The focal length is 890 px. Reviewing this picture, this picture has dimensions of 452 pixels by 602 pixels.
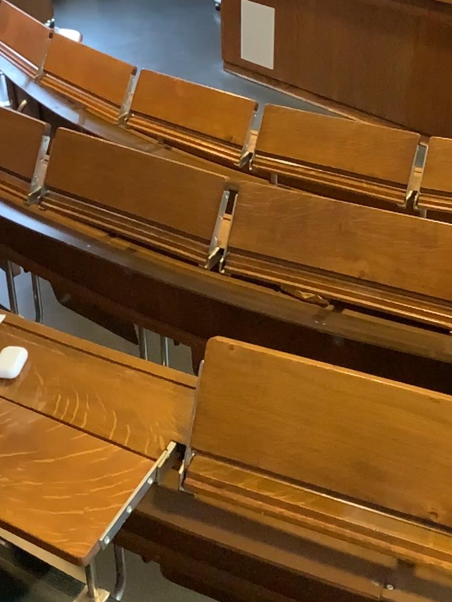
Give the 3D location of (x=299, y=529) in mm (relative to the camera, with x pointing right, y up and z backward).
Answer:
(100, -310, -1254)

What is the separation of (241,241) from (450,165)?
895 mm

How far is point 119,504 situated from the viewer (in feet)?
4.05

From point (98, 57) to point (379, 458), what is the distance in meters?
2.53

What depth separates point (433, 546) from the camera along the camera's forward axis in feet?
3.82

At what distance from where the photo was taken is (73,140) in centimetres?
236

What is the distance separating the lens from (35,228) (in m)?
2.52

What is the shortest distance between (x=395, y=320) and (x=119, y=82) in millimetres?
1703

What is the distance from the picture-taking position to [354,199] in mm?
2812

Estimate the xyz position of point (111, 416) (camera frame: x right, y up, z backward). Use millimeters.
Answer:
(-173, -173, -1366)

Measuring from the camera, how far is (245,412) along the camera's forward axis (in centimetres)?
123

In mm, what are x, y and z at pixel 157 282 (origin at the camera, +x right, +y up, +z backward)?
(-186, 50, -2421)

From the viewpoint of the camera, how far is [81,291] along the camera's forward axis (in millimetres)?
2821

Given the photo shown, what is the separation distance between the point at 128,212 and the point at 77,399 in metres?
0.92

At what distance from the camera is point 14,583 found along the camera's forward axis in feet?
6.72

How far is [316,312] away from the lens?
2.13m
